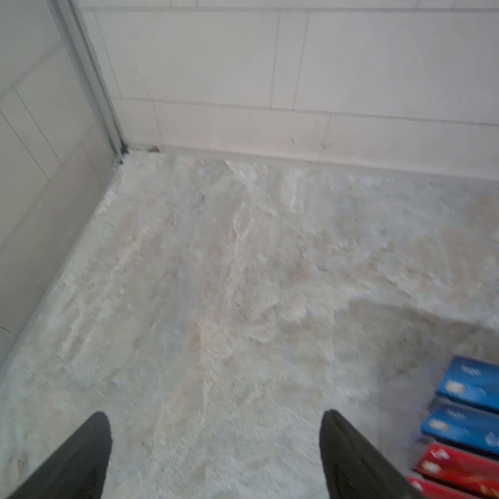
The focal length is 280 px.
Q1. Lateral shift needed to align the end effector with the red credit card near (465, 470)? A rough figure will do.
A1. right: 20 centimetres

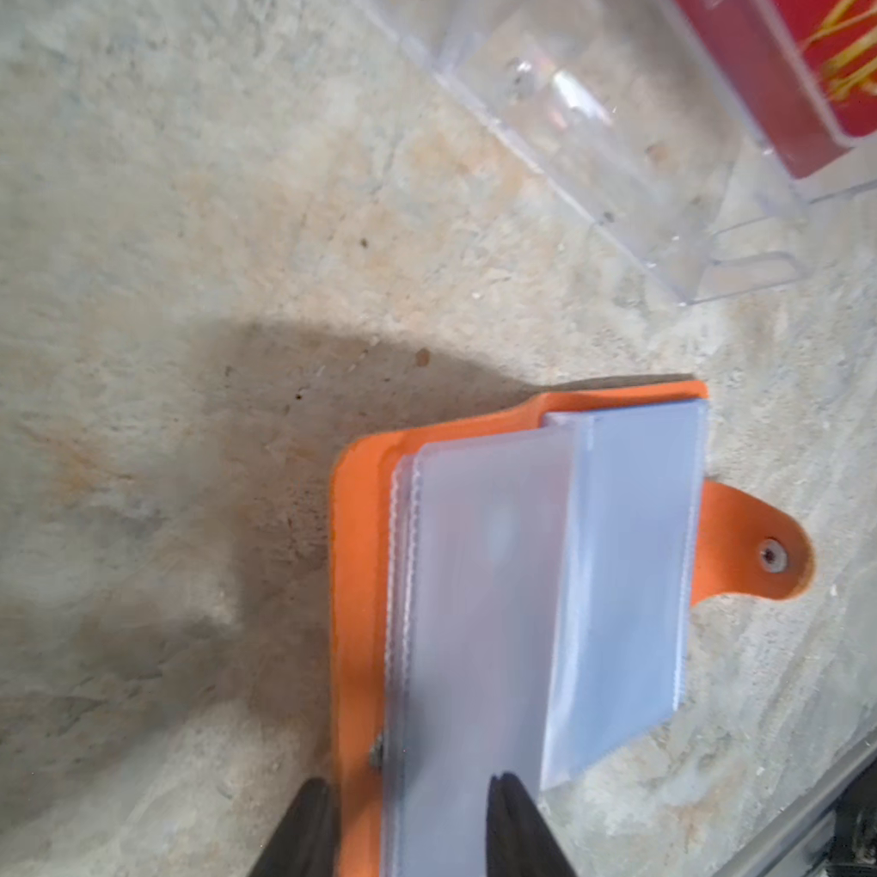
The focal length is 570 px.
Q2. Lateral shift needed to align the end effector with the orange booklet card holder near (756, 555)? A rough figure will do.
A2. right: 11 centimetres

